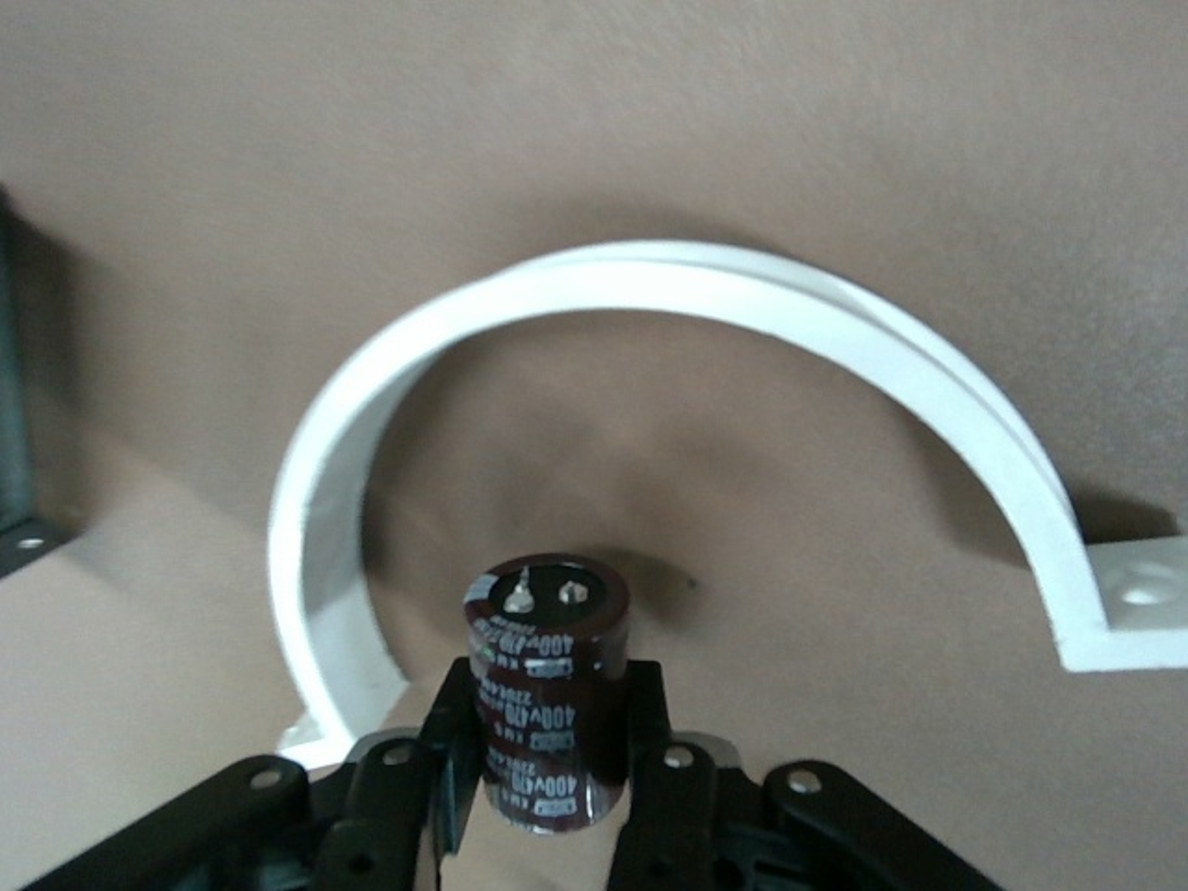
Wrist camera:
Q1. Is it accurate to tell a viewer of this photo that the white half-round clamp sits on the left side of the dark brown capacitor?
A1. no

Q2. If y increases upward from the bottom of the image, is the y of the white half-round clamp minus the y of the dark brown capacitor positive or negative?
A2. positive

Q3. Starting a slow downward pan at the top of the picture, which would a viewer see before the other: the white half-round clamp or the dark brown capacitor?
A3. the white half-round clamp

